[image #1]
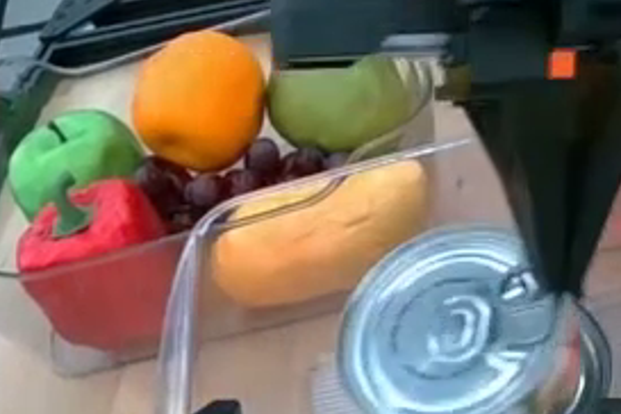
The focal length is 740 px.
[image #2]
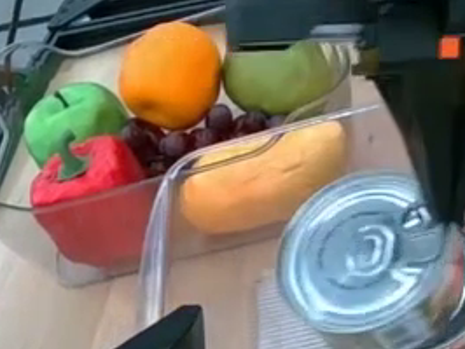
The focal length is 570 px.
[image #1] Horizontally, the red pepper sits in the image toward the left.
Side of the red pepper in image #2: left.
